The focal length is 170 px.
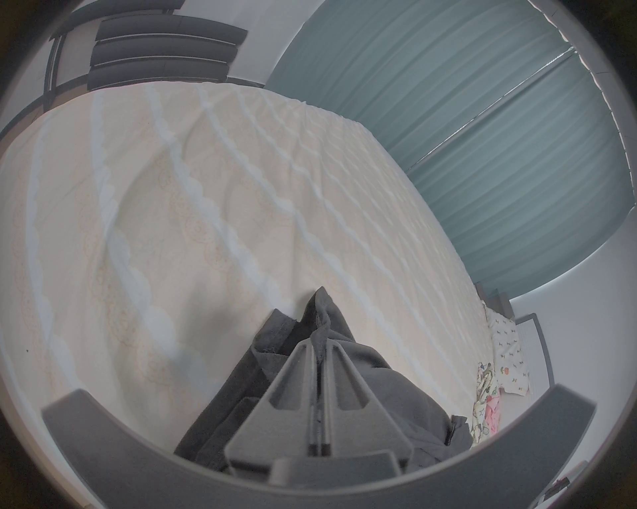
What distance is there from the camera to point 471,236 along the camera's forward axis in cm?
116.1

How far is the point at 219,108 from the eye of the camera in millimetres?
186

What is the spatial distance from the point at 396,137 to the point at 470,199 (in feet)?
2.490

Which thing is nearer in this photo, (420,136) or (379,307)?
(379,307)

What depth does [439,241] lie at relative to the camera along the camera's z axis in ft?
2.237

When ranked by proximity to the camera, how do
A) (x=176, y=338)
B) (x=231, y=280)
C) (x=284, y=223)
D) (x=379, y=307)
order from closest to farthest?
(x=176, y=338), (x=231, y=280), (x=284, y=223), (x=379, y=307)

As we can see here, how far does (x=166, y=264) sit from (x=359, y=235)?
0.234 meters

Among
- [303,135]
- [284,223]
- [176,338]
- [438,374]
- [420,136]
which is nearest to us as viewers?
[176,338]

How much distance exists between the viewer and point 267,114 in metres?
0.268

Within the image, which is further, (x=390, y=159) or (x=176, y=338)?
(x=390, y=159)

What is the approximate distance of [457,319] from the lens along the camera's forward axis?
418 mm

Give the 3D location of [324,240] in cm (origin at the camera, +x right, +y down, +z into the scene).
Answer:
(0.8, -1.7, 20.1)

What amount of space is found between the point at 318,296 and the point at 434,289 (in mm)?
363

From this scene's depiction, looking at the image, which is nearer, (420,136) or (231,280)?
(231,280)

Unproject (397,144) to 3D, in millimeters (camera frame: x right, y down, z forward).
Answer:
(623, -865, 1142)

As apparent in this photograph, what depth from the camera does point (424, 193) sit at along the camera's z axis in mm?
1210

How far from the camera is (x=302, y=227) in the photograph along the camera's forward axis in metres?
0.188

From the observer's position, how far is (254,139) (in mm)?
217

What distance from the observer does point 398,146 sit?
114.6cm

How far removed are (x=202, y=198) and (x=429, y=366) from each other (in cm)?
39.1

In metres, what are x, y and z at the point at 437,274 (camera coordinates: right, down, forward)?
(0.343, 0.058, 0.433)

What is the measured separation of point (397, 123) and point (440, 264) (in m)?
1.207

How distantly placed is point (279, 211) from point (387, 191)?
406 mm
